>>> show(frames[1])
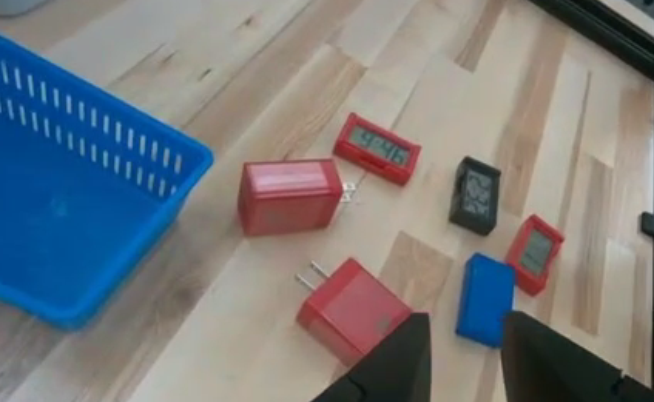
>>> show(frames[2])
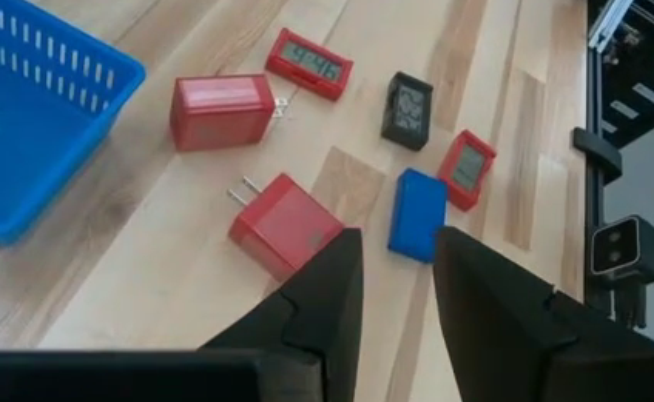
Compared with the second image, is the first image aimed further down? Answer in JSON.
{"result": "no"}
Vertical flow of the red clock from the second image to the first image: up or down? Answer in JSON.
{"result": "down"}
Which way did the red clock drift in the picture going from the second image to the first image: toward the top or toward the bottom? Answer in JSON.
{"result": "toward the bottom"}
